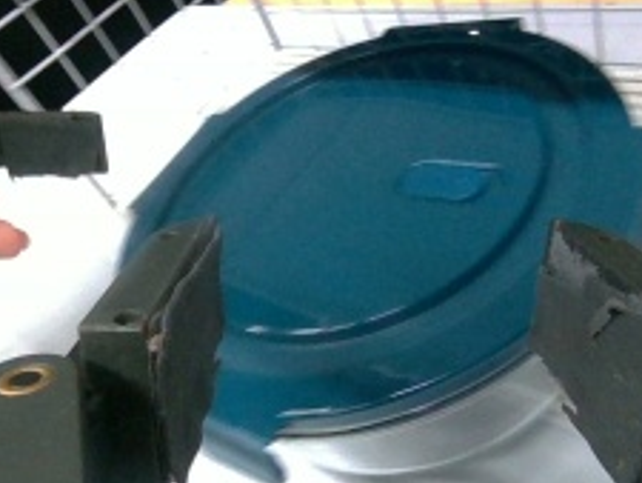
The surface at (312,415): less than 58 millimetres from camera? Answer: no
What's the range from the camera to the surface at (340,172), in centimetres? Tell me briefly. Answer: Seen from the camera, the surface at (340,172) lies at a depth of 18.1 centimetres.
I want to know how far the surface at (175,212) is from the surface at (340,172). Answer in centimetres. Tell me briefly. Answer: The Euclidean distance from the surface at (175,212) to the surface at (340,172) measures 5.5 centimetres.
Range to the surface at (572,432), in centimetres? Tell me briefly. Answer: The depth of the surface at (572,432) is 18.3 centimetres.
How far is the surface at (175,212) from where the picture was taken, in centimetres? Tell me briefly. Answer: From the viewpoint of this photo, the surface at (175,212) is 19.7 centimetres away.
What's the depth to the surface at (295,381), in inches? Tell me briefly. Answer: The z-distance from the camera to the surface at (295,381) is 5.4 inches.
